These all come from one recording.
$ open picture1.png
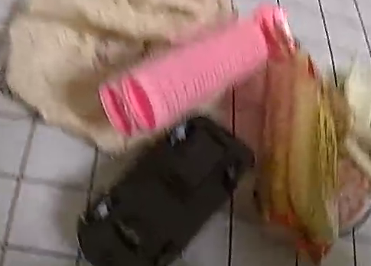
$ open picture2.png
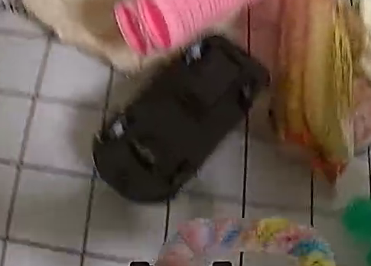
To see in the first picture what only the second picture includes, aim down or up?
down
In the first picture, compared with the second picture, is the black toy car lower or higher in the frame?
lower
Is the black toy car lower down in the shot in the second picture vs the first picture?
no
